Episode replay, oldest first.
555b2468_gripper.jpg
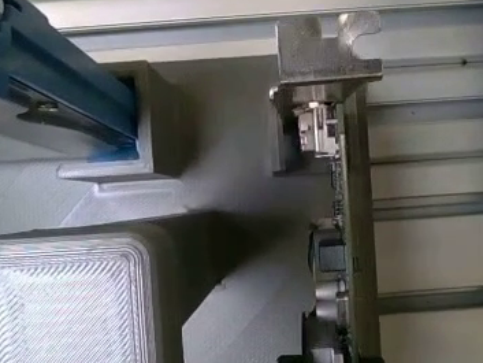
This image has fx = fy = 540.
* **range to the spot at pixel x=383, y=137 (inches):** 8.7
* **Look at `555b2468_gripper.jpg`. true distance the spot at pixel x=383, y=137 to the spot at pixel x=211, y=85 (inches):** 2.9
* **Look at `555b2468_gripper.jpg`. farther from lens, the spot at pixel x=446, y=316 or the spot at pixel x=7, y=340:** spot at pixel x=446, y=316
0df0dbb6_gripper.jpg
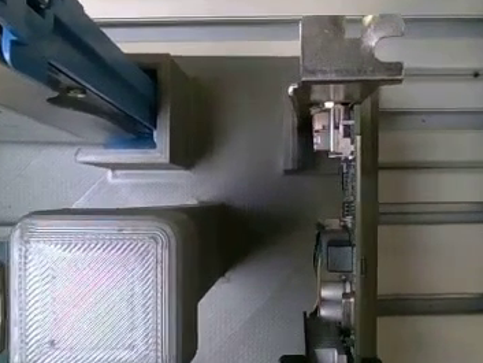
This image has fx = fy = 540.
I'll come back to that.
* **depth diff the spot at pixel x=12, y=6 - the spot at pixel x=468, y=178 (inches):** -5.1
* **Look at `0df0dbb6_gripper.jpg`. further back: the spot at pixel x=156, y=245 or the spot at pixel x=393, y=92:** spot at pixel x=393, y=92
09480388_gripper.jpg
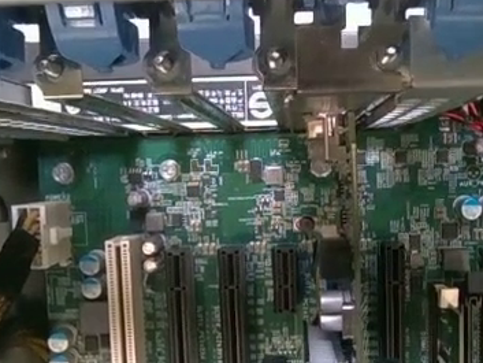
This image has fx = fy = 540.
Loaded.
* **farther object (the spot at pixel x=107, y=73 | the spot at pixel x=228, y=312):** spot at pixel x=228, y=312
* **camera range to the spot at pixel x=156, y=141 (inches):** 8.4
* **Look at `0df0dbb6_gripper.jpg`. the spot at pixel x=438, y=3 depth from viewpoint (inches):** 8.9
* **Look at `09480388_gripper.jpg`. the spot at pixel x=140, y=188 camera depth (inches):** 8.4
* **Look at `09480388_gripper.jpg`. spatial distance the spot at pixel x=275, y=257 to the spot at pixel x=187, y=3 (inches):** 5.3
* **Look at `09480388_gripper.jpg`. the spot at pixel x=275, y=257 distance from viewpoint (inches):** 8.0
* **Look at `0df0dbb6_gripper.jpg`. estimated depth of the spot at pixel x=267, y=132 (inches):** 8.9
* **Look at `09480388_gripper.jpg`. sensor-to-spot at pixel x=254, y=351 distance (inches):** 8.3
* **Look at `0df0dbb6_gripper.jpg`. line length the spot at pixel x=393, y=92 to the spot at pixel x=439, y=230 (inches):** 2.5
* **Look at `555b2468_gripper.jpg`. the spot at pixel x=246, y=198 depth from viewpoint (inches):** 8.6
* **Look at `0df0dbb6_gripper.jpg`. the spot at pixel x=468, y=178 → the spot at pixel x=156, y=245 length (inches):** 6.9
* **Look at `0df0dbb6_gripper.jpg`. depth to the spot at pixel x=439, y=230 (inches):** 8.8
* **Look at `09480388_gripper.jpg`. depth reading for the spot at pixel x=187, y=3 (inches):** 3.4
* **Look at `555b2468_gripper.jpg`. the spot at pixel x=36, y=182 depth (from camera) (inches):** 8.9
